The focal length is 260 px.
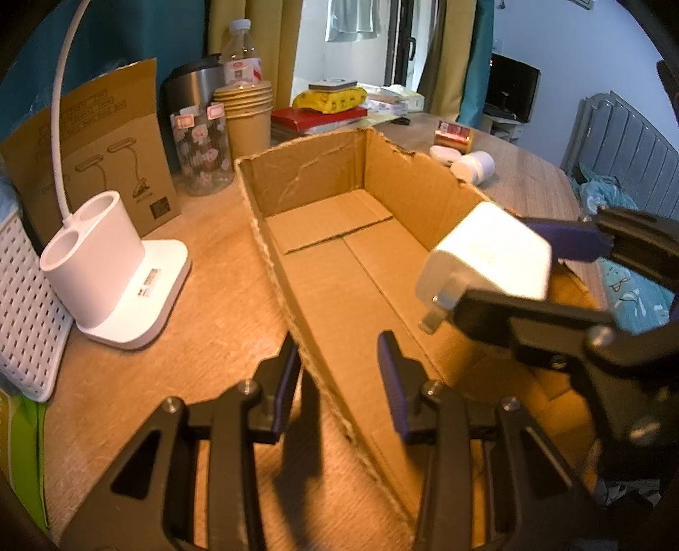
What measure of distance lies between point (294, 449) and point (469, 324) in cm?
10.1

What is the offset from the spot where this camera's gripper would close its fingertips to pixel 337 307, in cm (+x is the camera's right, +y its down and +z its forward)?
(0.0, -1.3, 3.5)

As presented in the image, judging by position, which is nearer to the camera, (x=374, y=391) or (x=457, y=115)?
(x=374, y=391)

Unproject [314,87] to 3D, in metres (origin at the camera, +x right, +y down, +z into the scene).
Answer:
(-0.042, -0.333, 0.375)

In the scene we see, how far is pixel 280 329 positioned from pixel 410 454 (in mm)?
105

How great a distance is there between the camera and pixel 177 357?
5.33 inches

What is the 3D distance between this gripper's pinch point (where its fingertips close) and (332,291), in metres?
0.049

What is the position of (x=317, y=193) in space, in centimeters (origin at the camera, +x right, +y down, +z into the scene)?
(-1.9, -7.6, 23.7)

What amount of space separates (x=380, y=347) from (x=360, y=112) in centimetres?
48.6

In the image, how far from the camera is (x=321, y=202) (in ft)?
0.790

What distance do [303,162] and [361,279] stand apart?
11.5 centimetres

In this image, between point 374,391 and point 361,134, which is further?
point 361,134

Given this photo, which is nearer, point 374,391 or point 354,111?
point 374,391

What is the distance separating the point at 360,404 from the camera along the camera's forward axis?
0.402 ft

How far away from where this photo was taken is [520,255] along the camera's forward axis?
80 mm

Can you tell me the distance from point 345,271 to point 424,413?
0.416 ft

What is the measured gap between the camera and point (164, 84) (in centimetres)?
21.1

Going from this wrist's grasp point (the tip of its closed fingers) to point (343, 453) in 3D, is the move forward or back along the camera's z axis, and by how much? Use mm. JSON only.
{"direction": "back", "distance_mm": 23}

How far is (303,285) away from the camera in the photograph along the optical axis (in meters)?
0.178

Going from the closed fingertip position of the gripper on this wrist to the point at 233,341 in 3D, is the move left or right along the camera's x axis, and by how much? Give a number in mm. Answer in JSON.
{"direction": "left", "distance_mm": 65}

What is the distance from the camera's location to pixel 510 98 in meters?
1.177

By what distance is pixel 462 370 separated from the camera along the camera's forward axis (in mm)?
133

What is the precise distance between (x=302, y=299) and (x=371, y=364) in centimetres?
6.2

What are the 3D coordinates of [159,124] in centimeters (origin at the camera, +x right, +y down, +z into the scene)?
(-23.9, -20.0, 24.5)

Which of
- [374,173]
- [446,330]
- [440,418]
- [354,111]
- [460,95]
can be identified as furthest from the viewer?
[460,95]

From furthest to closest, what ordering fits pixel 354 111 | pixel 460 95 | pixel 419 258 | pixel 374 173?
1. pixel 460 95
2. pixel 354 111
3. pixel 374 173
4. pixel 419 258

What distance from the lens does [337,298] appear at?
171 millimetres
